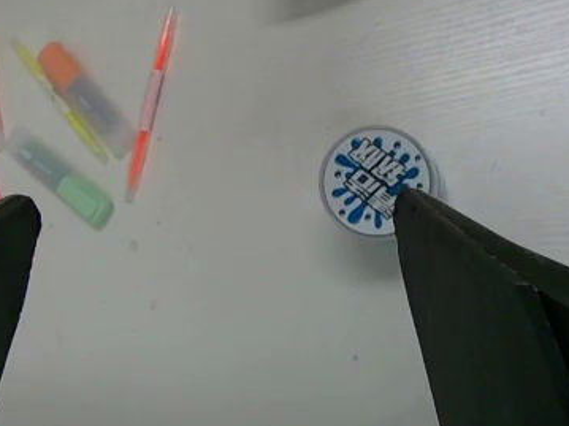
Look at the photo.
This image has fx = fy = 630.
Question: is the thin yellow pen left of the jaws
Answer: yep

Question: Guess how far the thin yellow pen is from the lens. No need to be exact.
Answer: 51 cm

